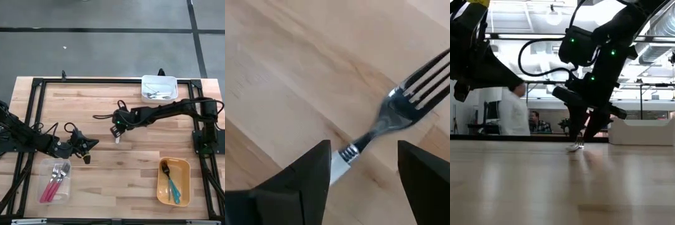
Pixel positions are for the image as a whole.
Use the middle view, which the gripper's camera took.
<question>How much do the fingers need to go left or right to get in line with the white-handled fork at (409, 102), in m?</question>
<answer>0.028 m right</answer>
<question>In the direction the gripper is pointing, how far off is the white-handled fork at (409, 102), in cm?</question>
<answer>About 2.2 cm</answer>
